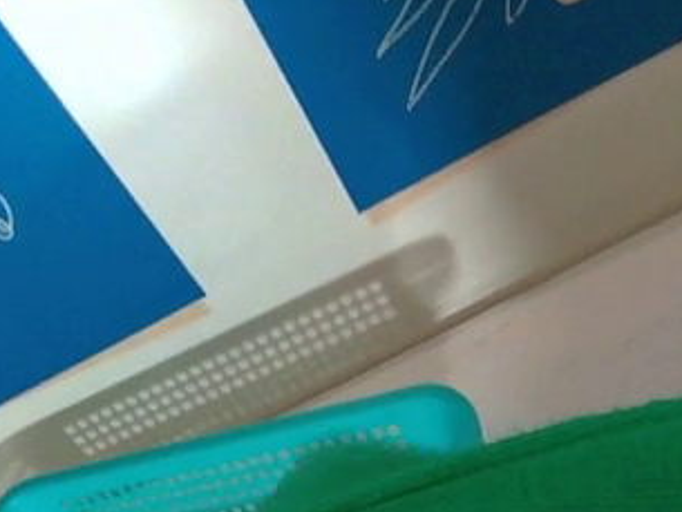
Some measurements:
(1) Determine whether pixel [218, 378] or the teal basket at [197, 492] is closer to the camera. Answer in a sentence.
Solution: Comparing how far pixel [218, 378] and the teal basket at [197, 492] are from the camera, the nearer is the teal basket at [197, 492].
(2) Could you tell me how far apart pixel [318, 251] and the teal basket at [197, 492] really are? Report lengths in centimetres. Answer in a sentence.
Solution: The segment joining pixel [318, 251] and the teal basket at [197, 492] has a length of 18.7 cm.
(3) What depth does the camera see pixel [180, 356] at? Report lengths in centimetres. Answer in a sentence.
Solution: Seen from the camera, pixel [180, 356] lies at a depth of 65.7 cm.
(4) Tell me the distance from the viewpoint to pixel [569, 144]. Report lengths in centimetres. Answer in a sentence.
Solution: The estimated depth of pixel [569, 144] from the camera is 63.7 cm.
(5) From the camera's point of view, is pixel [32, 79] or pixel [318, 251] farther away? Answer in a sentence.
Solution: Between pixel [32, 79] and pixel [318, 251], the one that lies farther from the camera is pixel [318, 251].
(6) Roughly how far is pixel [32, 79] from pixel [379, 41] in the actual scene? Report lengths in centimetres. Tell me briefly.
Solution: The Euclidean distance from pixel [32, 79] to pixel [379, 41] measures 21.0 cm.
